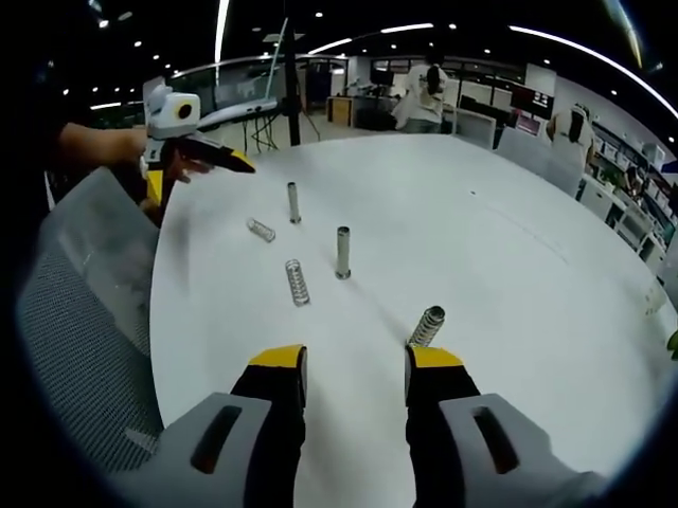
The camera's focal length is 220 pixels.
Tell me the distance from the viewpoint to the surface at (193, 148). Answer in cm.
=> 24.4 cm
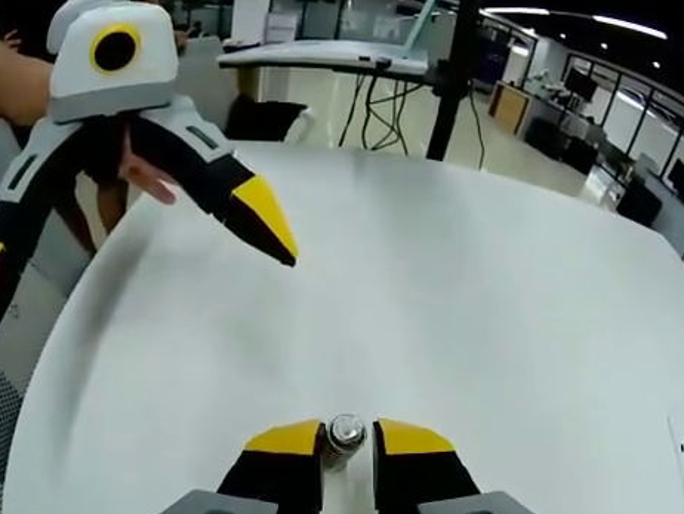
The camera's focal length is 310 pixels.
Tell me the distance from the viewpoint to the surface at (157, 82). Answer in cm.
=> 12.9 cm
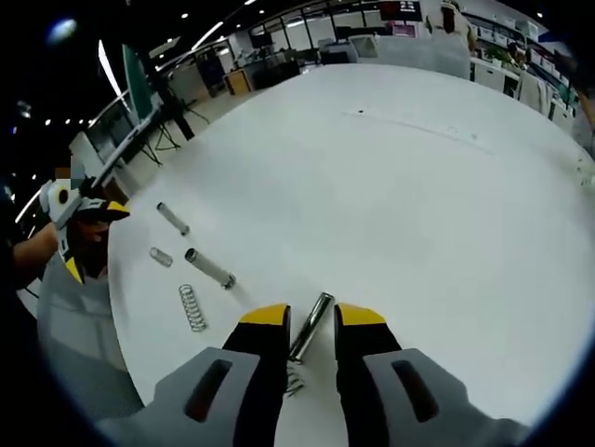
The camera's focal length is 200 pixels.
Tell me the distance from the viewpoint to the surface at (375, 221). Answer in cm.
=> 17.7 cm
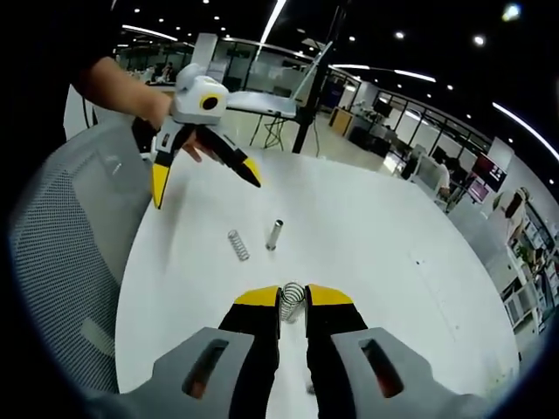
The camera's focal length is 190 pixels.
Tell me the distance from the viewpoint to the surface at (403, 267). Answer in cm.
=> 34.1 cm
